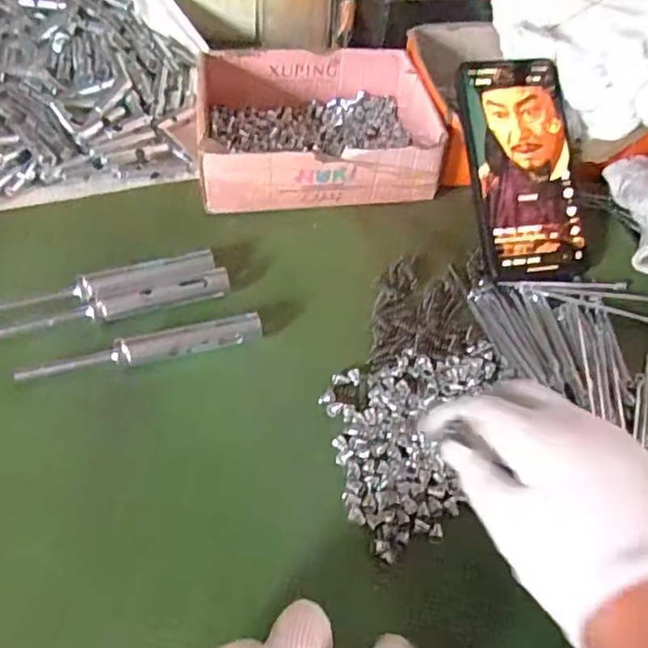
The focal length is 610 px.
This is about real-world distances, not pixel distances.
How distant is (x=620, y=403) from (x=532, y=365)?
0.06 m

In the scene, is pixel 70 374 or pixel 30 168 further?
pixel 30 168

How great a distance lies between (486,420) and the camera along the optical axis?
279mm

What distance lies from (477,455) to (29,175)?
37.8cm

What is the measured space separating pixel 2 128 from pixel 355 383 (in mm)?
348

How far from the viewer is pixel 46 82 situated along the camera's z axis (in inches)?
20.18

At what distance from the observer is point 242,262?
0.42m

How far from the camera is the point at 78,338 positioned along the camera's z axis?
375mm

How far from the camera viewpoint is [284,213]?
1.490ft

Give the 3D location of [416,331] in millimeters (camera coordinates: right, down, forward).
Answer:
(60, 5, 394)

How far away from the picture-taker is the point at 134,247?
43.6cm

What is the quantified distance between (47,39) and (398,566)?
53.4cm

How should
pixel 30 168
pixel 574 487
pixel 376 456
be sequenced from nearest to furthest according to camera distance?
pixel 574 487 → pixel 376 456 → pixel 30 168

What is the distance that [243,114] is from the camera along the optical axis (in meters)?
0.51

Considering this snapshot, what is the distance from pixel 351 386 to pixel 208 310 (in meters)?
0.11

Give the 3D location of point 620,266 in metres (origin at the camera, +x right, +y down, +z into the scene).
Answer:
(0.210, -0.041, 0.431)

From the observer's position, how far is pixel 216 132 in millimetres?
495

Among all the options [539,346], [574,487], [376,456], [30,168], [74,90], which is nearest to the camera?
[574,487]

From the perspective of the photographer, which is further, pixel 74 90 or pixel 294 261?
pixel 74 90

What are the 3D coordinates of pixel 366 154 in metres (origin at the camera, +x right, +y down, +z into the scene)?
(0.029, -0.117, 0.419)

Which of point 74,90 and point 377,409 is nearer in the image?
point 377,409

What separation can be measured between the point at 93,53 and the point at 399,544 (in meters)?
0.48

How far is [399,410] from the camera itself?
0.36 meters
